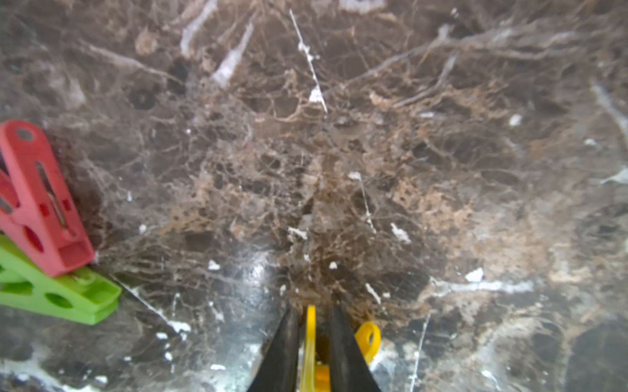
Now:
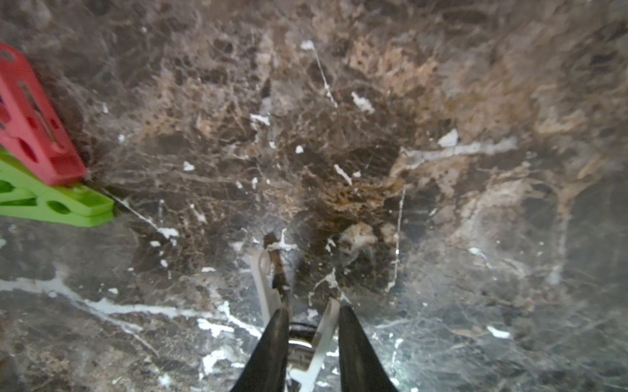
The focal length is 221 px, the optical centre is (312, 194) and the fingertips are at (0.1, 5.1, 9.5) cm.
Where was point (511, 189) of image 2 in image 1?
[524, 324]
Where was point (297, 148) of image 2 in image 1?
[331, 263]
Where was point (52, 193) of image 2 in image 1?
[52, 285]
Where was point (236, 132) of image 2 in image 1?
[271, 241]
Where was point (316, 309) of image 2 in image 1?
out of view
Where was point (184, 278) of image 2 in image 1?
[189, 374]
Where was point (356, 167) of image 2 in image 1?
[387, 288]
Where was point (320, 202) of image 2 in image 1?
[347, 316]
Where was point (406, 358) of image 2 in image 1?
out of view
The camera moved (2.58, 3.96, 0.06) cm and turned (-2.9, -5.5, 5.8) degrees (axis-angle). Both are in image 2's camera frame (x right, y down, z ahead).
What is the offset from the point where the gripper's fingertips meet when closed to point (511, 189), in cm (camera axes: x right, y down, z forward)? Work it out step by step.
Match in image 1: (524, 324)
Lens distortion: small
Corrected for the turn = (524, 324) rotated by (2.9, 5.5, -5.8) degrees = (575, 298)
Shift in y = 298 - 189 = 109 px
Pixels from centre = 298 - 194 = 104 px
Depth = (focal length * move down - pixels from centre * move ahead) / shift = (221 * 3.96 - 104 * 0.06) / 109 = (875.16 - 6.24) / 109 = 868.92 / 109 = 8.0 cm
Right of the camera = (x - centre x) * depth / focal length = (511 - 312) * 8.0 / 221 = 7.2 cm
Down from the camera = (y - centre y) * depth / focal length = (189 - 194) * 8.0 / 221 = -0.2 cm
From the fingertips = (right, down, depth) - fingertips = (7.2, -0.2, 8.0) - (0.1, 5.1, 9.5) = (7.1, -5.3, -1.5) cm
Between the fingers? no
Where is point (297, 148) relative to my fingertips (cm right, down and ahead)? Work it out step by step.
Match in image 1: (331, 263)
Lens distortion: small
Corrected for the turn = (331, 263) rotated by (2.9, 5.5, -5.8) degrees = (359, 248)
Shift in y = 248 - 148 = 100 px
Pixels from centre = 248 - 194 = 54 px
Depth = (focal length * move down - pixels from centre * move ahead) / shift = (221 * 3.96 - 54 * 0.06) / 100 = (875.16 - 3.24) / 100 = 871.92 / 100 = 8.7 cm
Right of the camera = (x - centre x) * depth / focal length = (297 - 312) * 8.7 / 221 = -0.6 cm
Down from the camera = (y - centre y) * depth / focal length = (148 - 194) * 8.7 / 221 = -1.8 cm
From the fingertips = (right, down, depth) - fingertips = (-0.6, -1.8, 8.7) - (0.1, 5.1, 9.5) = (-0.7, -6.9, -0.8) cm
Between the fingers? no
